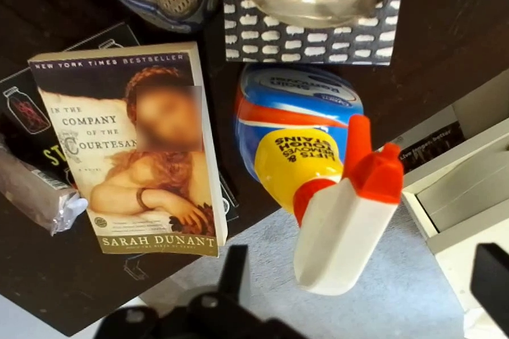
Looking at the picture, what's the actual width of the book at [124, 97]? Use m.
0.135 m
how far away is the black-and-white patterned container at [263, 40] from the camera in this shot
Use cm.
26.6 cm
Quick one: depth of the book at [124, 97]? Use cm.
35.0 cm
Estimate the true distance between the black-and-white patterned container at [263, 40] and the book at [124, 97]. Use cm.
14.8 cm
